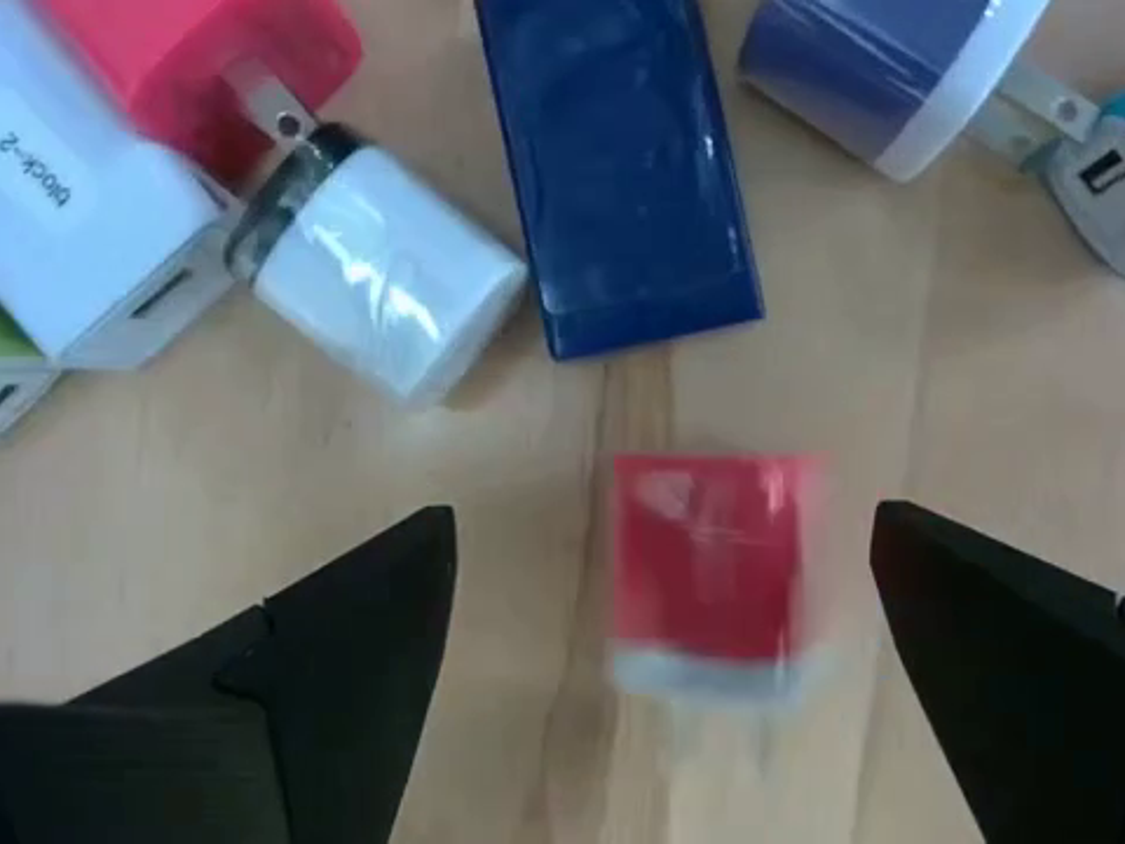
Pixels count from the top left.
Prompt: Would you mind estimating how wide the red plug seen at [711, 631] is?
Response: About 0.03 m.

